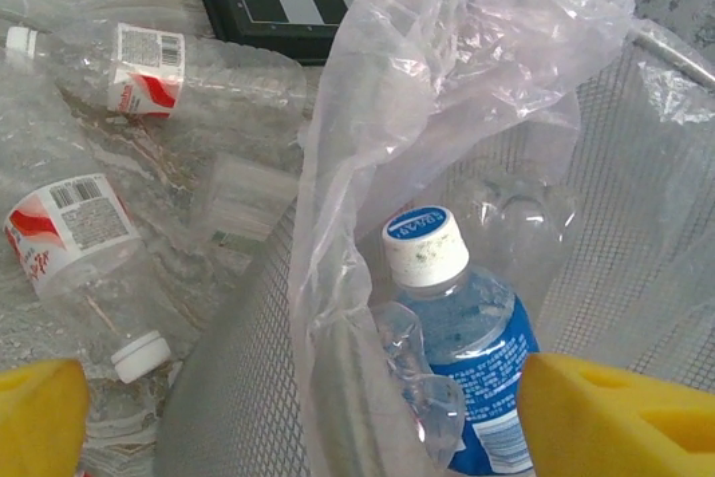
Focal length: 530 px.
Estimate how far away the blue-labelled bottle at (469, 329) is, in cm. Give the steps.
True size ~ 11.5 cm
Edges: (430, 207), (515, 472)
Size in the image = sqrt((515 - 430)**2 + (472 - 207)**2) = 278 px
Depth = focal length * true size / size in the image = 530 * 11.5 / 278 = 21.9 cm
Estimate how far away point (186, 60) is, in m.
0.40
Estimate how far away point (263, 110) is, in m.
0.46
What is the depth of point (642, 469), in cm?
6.1
